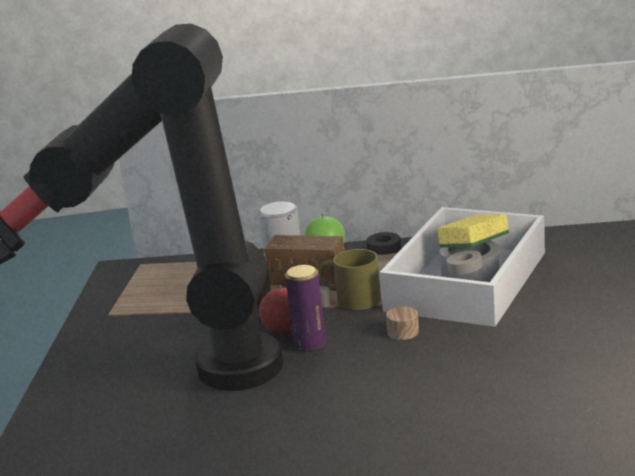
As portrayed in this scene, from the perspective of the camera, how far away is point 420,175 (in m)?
2.379

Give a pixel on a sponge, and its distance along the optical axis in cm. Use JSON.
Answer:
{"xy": [473, 231], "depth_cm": 181.9}

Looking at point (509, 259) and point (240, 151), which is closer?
point (509, 259)

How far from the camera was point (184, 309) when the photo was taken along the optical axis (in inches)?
73.89

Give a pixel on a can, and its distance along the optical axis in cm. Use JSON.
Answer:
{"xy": [305, 308], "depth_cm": 165.8}

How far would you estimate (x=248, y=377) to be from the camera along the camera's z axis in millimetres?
1592

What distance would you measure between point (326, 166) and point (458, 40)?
2190 millimetres

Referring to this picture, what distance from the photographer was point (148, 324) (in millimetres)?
1840

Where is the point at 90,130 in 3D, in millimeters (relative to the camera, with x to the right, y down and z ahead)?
(-342, -162, 1574)

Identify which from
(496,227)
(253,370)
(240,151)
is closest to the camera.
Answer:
(253,370)

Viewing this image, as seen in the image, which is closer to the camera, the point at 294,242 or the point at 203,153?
the point at 203,153

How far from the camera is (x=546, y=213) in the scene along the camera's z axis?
7.887 ft

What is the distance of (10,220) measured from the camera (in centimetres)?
166.1

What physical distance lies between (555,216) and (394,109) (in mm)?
451

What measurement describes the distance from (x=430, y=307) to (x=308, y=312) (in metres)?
0.222

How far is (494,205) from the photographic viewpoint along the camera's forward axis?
240.1 centimetres

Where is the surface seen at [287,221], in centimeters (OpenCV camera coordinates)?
(-5.6, -3.1, 196.3)

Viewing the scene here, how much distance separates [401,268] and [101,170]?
0.546m

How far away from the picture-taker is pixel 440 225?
198.4cm
